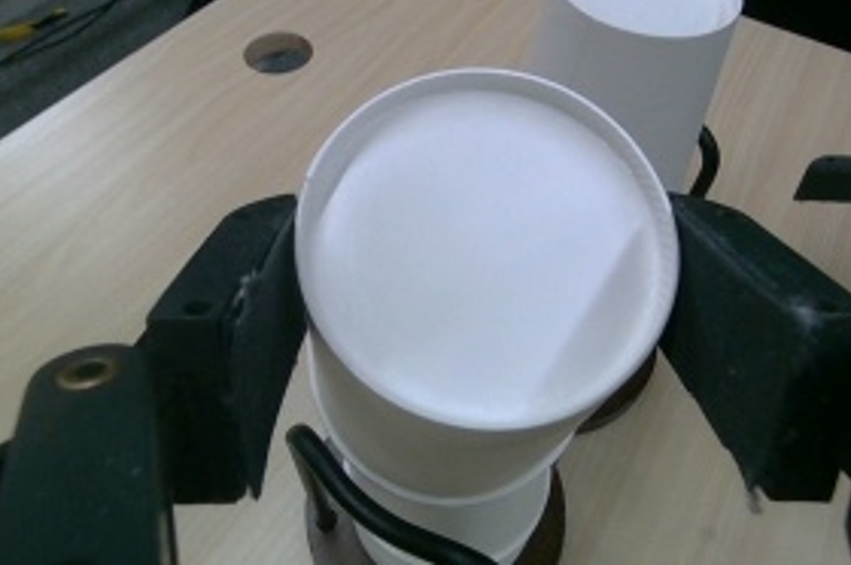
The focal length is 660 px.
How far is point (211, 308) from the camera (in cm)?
7.0
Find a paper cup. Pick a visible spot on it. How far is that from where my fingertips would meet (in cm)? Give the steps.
Where the fingertips would meet: at (473, 245), depth ≈ 11.4 cm
Paper cup: at (642, 10), depth ≈ 17.9 cm
Ahead = object depth - fingertip depth = 17.9 - 11.4 = 6.5 cm
Right of the fingertips ≈ 5.2 cm
Down from the fingertips ≈ -5.9 cm
Distance = √(ahead² + right² + down²) = √(6.5² + 5.2² + (-5.9)²) = 10.2 cm
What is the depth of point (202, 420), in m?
0.071
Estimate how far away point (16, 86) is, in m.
1.423
